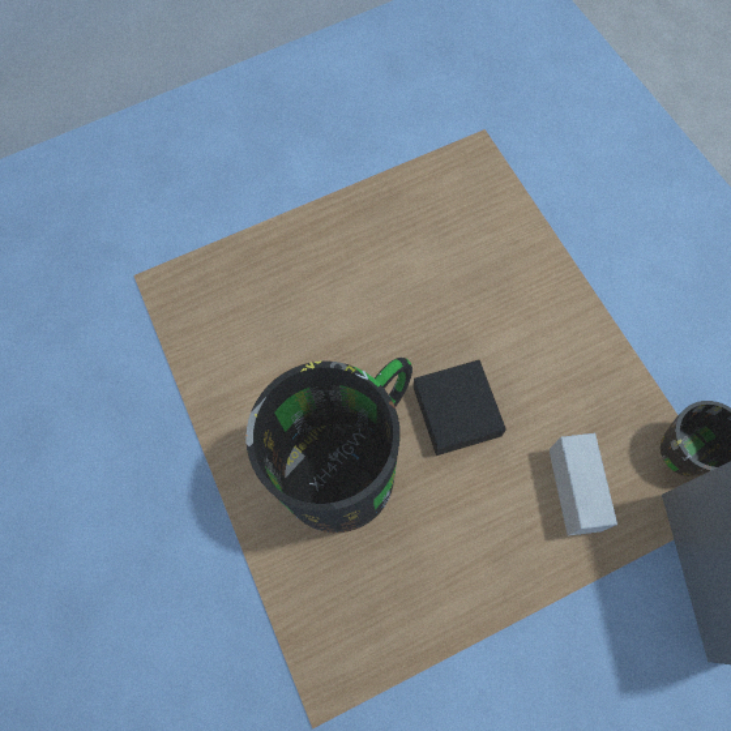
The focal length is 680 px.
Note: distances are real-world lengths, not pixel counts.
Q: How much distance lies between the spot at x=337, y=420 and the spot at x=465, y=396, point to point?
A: 103 millimeters
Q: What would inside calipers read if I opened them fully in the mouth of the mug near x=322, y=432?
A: 87 millimeters
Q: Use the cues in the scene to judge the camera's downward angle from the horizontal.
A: 69°
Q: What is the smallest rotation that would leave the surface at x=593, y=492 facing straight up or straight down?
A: 0°
